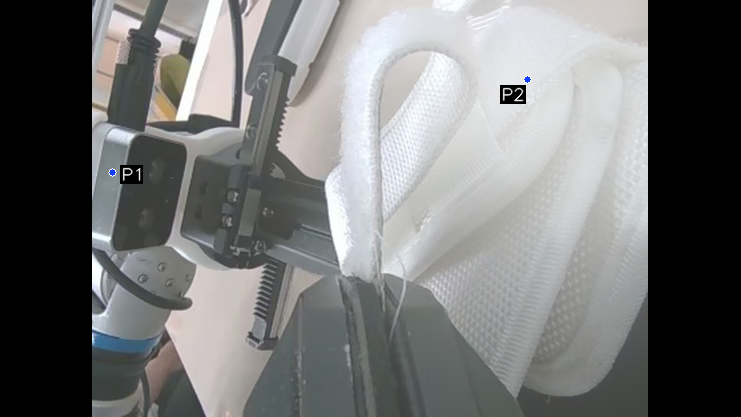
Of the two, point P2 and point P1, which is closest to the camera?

Point P2.

